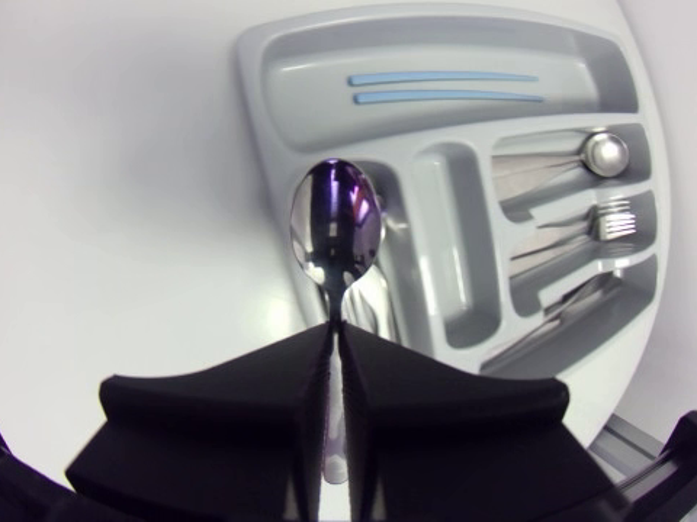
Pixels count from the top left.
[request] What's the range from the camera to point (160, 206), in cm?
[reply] 17.8
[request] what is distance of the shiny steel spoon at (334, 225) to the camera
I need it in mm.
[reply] 109
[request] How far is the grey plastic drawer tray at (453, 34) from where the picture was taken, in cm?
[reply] 18.3
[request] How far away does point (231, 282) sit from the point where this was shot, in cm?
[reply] 19.5
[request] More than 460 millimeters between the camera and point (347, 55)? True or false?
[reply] false
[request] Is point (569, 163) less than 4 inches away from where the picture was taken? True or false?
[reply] false
